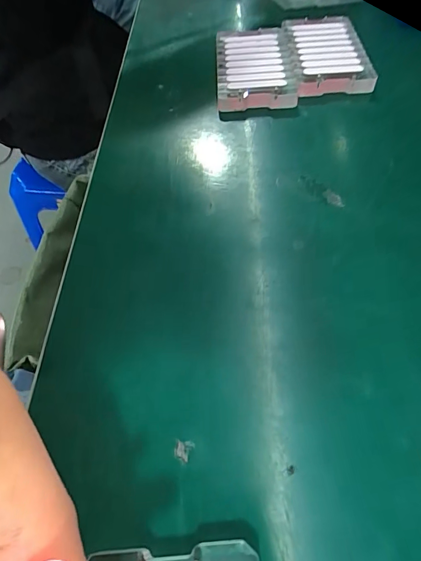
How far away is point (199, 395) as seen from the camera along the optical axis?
0.18 metres

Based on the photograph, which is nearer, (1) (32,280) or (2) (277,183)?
(2) (277,183)

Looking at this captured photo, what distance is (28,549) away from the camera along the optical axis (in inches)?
3.95

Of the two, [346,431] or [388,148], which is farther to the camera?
[388,148]

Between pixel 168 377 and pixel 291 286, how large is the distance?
0.286 feet

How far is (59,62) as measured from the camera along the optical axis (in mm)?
548

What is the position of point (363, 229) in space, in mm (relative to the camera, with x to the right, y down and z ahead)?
(97, -33, 233)

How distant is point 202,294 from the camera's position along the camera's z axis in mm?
215

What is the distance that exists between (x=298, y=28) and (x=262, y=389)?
37.0cm

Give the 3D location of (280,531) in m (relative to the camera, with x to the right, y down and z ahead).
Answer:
(0.029, 0.102, 0.148)

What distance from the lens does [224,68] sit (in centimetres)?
33.0

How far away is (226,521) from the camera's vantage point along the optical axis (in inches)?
5.96

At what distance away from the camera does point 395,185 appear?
0.826 ft

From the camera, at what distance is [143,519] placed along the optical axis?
0.502 feet

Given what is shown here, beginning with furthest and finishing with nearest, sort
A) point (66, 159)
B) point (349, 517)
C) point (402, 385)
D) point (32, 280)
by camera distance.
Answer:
point (66, 159) → point (32, 280) → point (402, 385) → point (349, 517)

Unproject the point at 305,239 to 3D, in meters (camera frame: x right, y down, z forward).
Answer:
(0.061, -0.026, 0.232)

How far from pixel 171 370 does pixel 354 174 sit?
18.6 cm

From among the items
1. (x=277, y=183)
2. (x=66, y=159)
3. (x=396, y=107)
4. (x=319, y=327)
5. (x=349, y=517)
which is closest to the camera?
(x=349, y=517)

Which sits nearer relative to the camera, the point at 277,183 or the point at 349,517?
the point at 349,517

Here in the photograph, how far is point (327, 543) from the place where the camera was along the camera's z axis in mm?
146

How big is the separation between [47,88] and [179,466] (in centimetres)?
60.7

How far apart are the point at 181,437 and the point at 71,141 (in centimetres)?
61.9

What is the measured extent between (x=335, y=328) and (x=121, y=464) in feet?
0.41
